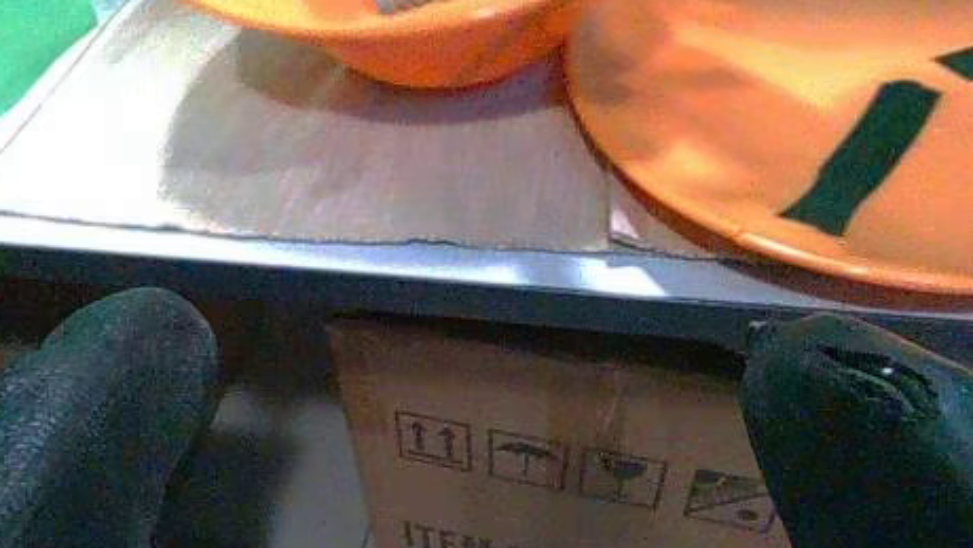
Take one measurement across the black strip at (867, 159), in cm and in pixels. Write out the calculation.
Real size ~ 1.7 cm
Edge pixels: (844, 141), (887, 175)
Size in pixels = sqrt((887 - 844)**2 + (175 - 141)**2) = 55 px
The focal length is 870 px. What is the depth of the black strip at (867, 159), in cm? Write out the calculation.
Depth = focal length * real size / size in pixels = 870 * 1.7 / 55 = 26.9 cm
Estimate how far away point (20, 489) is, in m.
0.062
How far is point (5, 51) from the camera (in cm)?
35.7
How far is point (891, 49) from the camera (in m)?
0.316
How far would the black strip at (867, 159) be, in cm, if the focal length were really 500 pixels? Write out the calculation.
Depth = focal length * real size / size in pixels = 500 * 1.7 / 55 = 15.5 cm
